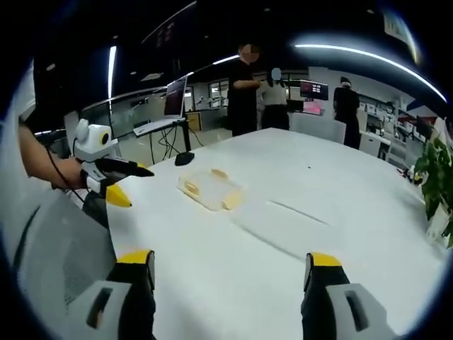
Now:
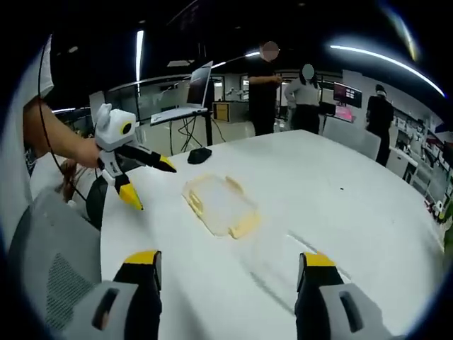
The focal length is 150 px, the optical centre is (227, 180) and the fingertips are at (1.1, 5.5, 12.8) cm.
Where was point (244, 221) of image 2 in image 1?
[233, 198]
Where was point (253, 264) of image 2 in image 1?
[246, 225]
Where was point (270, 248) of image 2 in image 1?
[258, 213]
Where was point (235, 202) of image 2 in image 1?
[222, 186]
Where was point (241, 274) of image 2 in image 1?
[236, 232]
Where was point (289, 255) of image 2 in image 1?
[275, 216]
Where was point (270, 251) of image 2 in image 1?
[258, 214]
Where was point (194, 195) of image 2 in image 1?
[189, 183]
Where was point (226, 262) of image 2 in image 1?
[225, 227]
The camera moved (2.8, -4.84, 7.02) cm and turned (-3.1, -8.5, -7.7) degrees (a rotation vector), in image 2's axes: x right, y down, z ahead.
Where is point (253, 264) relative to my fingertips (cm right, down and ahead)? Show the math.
Same point in image 1: (246, 225)
Lens distortion: too large to triangulate
Depth ≈ 19.4 cm
Right of the camera ≈ 3.8 cm
Down from the camera ≈ 12.4 cm
Offset = (right, down, depth) - fingertips = (3.8, 12.4, 19.4) - (1.1, 5.5, 12.8) = (2.7, 6.9, 6.6) cm
Between the fingers? no
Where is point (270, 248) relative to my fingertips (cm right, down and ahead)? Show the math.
Same point in image 1: (258, 213)
Lens distortion: too large to triangulate
Depth ≈ 21.5 cm
Right of the camera ≈ 7.0 cm
Down from the camera ≈ 11.0 cm
Offset = (right, down, depth) - fingertips = (7.0, 11.0, 21.5) - (1.1, 5.5, 12.8) = (5.9, 5.5, 8.7) cm
Between the fingers? no
